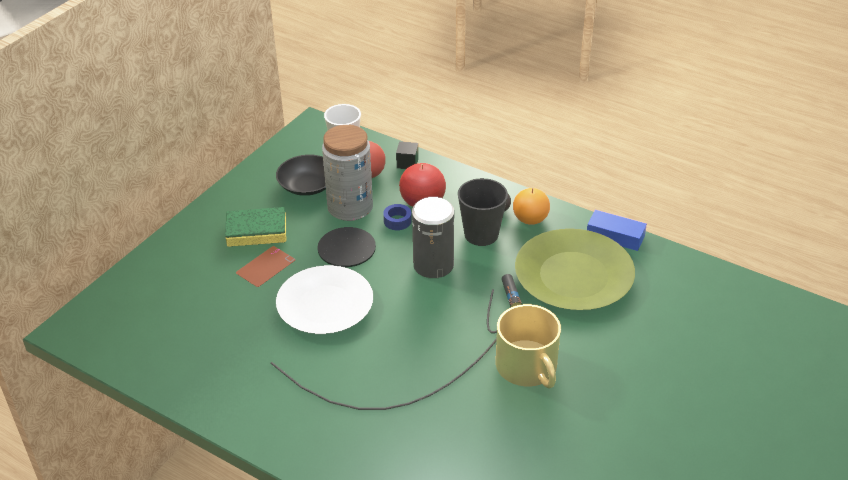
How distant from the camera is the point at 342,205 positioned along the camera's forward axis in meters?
1.86

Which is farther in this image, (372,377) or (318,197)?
(318,197)

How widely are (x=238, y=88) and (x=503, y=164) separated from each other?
1145 mm

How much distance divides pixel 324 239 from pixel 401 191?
15.7cm

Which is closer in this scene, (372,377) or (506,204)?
(372,377)

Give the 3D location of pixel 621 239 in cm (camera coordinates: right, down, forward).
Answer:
(32.6, -0.1, 182.2)

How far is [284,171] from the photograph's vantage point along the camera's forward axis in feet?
6.45

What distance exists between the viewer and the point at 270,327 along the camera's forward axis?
1.70 metres

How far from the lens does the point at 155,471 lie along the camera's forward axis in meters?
2.28

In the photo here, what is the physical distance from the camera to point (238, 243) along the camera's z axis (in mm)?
1838

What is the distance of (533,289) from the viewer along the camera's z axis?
1.74m

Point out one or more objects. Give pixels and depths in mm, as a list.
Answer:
- bowl (302, 175): 1979 mm
- card (265, 266): 1804 mm

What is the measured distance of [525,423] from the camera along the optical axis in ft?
5.10

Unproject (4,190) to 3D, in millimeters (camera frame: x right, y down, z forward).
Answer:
(-631, -74, 1658)

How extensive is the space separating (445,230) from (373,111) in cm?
159.7

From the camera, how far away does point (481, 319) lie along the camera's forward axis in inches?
67.25

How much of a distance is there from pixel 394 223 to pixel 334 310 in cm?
21.5

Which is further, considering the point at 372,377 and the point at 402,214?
the point at 402,214
